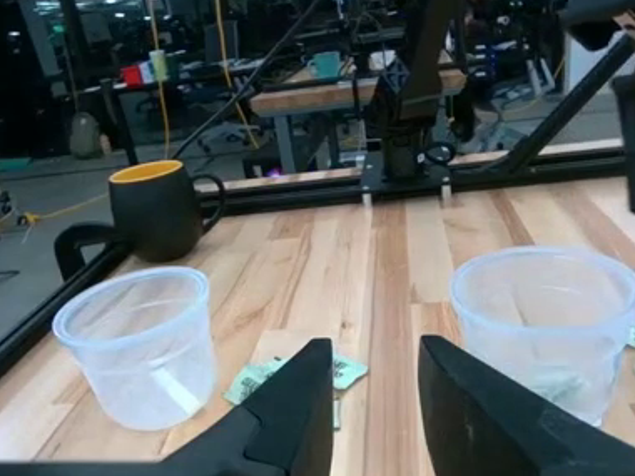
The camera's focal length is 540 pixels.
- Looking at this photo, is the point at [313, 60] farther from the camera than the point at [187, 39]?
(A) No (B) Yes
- A
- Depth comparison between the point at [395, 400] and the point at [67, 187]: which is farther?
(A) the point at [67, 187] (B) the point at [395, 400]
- A
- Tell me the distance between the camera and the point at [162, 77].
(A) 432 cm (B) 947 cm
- A
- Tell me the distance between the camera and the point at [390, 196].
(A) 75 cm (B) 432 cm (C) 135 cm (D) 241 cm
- A
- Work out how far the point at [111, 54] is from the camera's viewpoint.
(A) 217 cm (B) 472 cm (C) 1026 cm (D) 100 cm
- B
